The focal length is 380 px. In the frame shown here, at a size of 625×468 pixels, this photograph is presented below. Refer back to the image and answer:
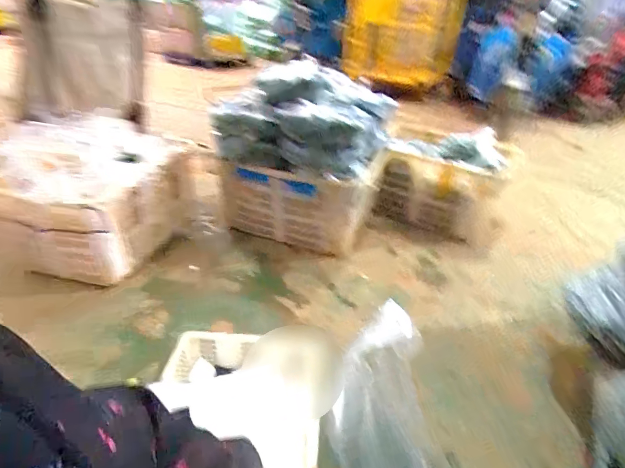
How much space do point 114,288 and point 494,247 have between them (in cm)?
151.7

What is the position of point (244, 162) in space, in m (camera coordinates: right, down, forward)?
(-0.264, -0.281, 1.493)

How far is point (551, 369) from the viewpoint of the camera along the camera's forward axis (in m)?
1.278

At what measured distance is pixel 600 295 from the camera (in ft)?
3.560

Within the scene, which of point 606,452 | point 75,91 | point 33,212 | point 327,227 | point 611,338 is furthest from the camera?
point 75,91

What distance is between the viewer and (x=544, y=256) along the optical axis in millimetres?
2117

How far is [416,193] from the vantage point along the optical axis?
1.739m

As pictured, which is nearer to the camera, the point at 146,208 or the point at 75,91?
the point at 146,208

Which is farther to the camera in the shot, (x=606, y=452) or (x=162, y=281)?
(x=162, y=281)

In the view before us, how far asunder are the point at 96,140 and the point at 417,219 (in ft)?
4.286

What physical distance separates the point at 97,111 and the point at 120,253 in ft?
1.853

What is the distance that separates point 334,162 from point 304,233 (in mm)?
340

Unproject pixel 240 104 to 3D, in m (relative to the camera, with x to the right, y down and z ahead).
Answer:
(-0.268, -0.479, 1.415)

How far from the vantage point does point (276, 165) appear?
58.02 inches

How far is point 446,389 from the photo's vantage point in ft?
3.855

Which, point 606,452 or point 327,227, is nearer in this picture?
point 606,452

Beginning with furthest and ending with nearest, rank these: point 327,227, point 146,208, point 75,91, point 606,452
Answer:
point 75,91 → point 327,227 → point 146,208 → point 606,452

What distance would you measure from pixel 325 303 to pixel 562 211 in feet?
5.462

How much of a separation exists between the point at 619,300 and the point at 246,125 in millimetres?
1259

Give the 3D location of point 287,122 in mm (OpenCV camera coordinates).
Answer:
(-86, -389, 1331)

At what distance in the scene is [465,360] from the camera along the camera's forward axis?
1.169m

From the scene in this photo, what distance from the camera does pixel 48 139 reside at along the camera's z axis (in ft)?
3.808

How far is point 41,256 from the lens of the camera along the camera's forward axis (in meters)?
1.271
